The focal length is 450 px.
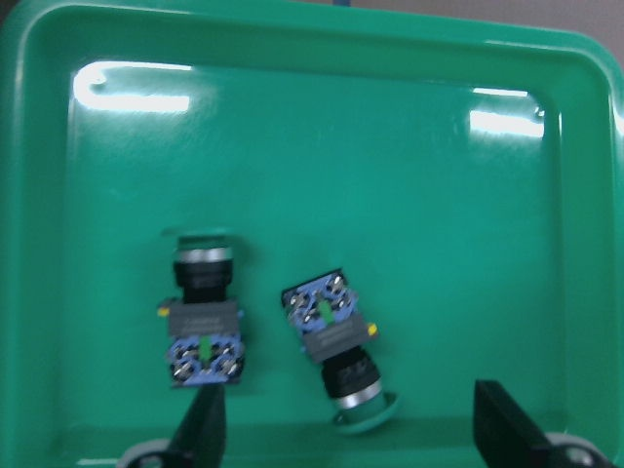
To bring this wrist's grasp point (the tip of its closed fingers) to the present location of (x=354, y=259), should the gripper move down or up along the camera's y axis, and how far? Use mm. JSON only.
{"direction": "up", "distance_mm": 44}

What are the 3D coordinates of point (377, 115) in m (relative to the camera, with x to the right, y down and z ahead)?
(0.035, -0.068, 0.264)

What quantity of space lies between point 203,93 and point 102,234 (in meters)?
0.094

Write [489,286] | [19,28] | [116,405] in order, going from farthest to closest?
[489,286] > [116,405] > [19,28]

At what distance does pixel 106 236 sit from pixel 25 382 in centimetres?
7.8

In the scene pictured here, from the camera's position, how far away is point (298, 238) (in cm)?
25.3

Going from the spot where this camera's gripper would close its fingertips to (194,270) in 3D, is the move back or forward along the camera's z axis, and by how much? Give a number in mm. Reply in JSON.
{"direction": "forward", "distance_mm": 55}

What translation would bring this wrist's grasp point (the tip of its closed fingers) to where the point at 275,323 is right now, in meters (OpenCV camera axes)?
(-0.034, -0.009, 0.088)

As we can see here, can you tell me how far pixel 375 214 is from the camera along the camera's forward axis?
0.260 meters

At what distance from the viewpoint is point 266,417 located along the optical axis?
24.4 cm

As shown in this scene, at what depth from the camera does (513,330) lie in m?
0.267

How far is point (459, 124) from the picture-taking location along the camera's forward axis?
27.0 cm

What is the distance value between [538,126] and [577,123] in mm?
21

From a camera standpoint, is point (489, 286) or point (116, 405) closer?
point (116, 405)

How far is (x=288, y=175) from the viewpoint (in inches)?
10.01

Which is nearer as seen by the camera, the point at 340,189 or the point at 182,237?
the point at 182,237

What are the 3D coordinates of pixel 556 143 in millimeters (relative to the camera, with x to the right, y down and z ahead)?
(147, -54, 278)

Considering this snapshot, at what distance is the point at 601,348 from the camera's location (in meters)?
0.252

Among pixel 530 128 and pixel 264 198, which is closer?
pixel 264 198

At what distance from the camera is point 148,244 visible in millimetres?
242

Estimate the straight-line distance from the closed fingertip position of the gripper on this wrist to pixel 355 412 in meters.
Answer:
0.079

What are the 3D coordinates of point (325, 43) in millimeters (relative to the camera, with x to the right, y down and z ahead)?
(4, -100, 241)

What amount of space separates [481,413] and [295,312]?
4.06 inches

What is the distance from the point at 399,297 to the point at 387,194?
60 millimetres

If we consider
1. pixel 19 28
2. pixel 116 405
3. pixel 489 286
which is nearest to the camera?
pixel 19 28

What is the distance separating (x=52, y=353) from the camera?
8.92 inches

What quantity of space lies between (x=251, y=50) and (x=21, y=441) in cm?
22.2
